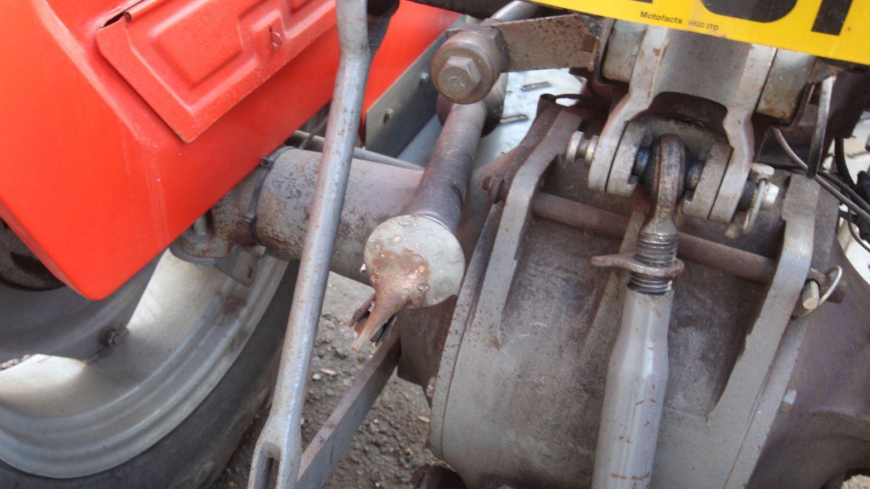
The additional distance from the camera to the wheel rim seen at column 87, row 349, beyond the rusted metal rod seen at column 683, row 250, is 33.7 centimetres.
The distance from the camera to the surface at column 121, row 334 is 119.8 centimetres.
The photo places the surface at column 604, row 297 at a depth of 85.5 centimetres.
Along the camera's viewing axis, the surface at column 148, row 226 is 88.4 centimetres out.
Along the camera's viewing axis, the surface at column 529, row 295 is 88.1 centimetres out.
From the surface at column 529, row 295 to the wheel rim seen at column 87, row 349 it is 51.1 centimetres.
The estimated distance from the surface at column 121, row 334 to the rusted metal rod seen at column 683, row 250 is 62.4 centimetres.
Straight-line distance, the surface at column 604, row 297 to the surface at column 148, row 226: 36.5 centimetres.
